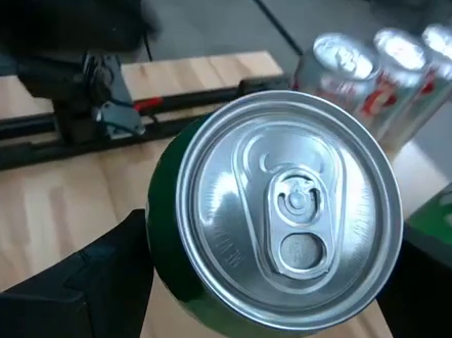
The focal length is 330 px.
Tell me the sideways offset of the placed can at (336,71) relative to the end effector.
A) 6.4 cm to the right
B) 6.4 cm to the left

A

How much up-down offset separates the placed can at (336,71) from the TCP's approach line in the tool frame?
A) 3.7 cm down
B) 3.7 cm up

B

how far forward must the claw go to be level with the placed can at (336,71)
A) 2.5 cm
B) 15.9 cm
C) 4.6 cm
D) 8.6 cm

B

